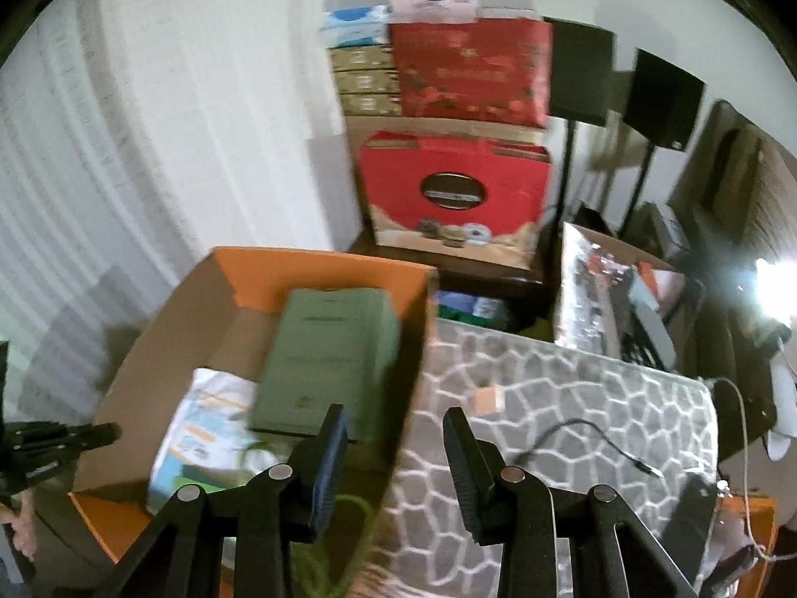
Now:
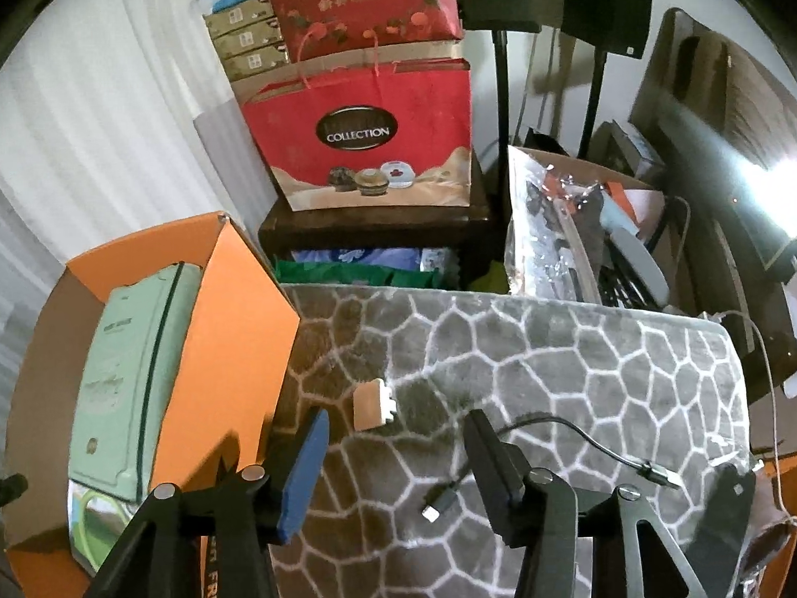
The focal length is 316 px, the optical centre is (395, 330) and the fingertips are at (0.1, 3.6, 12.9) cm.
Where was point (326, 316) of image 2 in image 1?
[452, 342]
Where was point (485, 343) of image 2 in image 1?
[551, 374]
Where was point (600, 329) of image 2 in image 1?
[618, 375]
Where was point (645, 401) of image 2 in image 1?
[641, 422]
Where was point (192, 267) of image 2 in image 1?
[388, 292]
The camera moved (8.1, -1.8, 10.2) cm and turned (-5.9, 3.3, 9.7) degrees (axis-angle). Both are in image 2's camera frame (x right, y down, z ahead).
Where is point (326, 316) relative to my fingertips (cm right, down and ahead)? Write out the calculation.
Match in image 1: (452, 342)
Lens distortion: small
Without the rotation = (452, 342) rotated by (5.9, -3.3, -9.7) degrees = (432, 301)
Shift in x = 432 - 326 = 106 px
Pixels from centre = 432 - 395 = 37 px
Depth = (focal length · move right - pixels from centre · move ahead) / shift = (316 · 8.1 - 37 · 10.2) / 106 = (2559.6 - 377.4) / 106 = 2182.2 / 106 = 20.6 cm
Right of the camera = (x - centre x) · depth / focal length = (326 - 395) · 20.6 / 316 = -4.5 cm
Down from the camera = (y - centre y) · depth / focal length = (316 - 330) · 20.6 / 316 = -0.9 cm
From the fingertips = (right, down, depth) - fingertips = (-4.5, -0.9, 20.6) - (0.1, 3.6, 12.9) = (-4.6, -4.5, 7.7) cm
Is that point where the fingertips would close? no
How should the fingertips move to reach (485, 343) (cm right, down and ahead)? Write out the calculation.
Match in image 1: (551, 374)
Lens distortion: too large to triangulate
Estimated depth ≈ 17.5 cm
Right of the camera ≈ 5.2 cm
Down from the camera ≈ 0.7 cm
From the fingertips = (right, down, depth) - fingertips = (5.2, 0.7, 17.5) - (0.1, 3.6, 12.9) = (5.1, -2.9, 4.6) cm
Is that point where the fingertips would close? no
